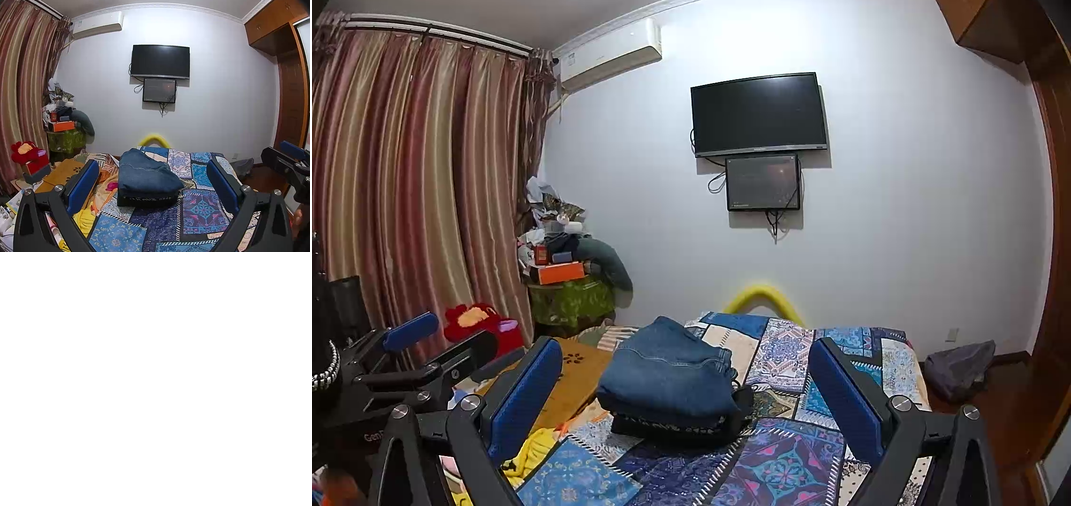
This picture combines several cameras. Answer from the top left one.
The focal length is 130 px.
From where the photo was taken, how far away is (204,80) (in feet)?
4.963

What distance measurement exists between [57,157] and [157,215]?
5.237ft

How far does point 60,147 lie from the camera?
1279 mm

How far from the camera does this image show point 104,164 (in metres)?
1.043

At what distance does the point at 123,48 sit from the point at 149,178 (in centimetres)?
165.1

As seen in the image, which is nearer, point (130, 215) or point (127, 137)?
point (130, 215)

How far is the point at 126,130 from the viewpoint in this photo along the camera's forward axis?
1683mm

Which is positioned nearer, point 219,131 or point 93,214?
point 93,214

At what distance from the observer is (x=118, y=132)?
66.71 inches

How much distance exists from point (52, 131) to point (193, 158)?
1554 millimetres

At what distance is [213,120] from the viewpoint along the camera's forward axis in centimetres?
160.6

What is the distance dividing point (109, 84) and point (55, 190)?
1712 millimetres

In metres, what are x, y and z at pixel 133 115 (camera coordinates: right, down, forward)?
(-0.274, -0.137, 1.641)

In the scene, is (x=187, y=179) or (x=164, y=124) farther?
(x=164, y=124)

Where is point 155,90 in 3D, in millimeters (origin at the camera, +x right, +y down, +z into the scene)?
(3, -426, 1496)

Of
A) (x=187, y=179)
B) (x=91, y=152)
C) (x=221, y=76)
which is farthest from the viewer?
(x=91, y=152)

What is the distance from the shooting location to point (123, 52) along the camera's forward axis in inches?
58.54

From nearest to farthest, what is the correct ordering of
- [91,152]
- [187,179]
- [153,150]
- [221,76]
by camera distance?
[187,179], [153,150], [221,76], [91,152]

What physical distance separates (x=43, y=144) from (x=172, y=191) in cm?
169.2

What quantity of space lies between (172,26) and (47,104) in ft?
7.040

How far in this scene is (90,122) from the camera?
5.156 feet

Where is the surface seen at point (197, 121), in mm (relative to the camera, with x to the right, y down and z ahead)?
(555, -54, 1621)

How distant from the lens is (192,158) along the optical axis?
873mm
